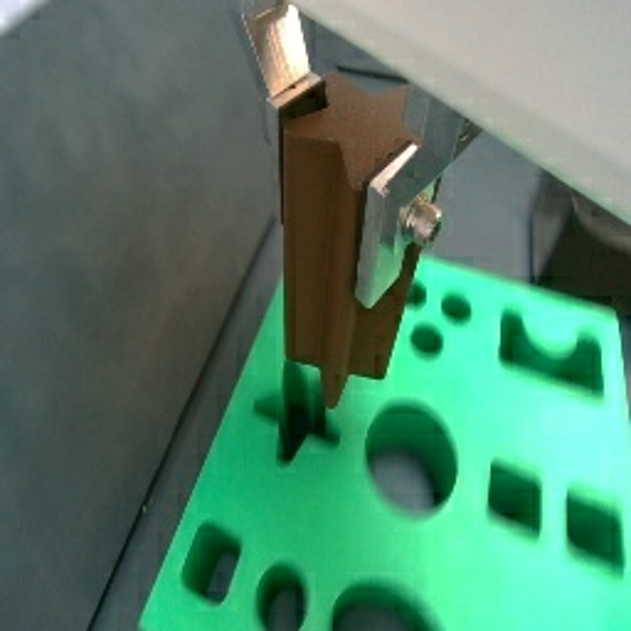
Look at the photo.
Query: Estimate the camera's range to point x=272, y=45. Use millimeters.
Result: Its depth is about 119 millimeters.
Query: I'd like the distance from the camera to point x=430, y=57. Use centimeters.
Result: Roughly 7.3 centimeters from the viewpoint.
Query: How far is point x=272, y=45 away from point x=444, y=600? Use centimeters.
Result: About 19.5 centimeters, straight-line.
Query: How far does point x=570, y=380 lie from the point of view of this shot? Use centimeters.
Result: Around 26.9 centimeters.
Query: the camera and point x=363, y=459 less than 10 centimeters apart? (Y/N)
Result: N
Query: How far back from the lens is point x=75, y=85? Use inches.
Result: 10.4 inches.
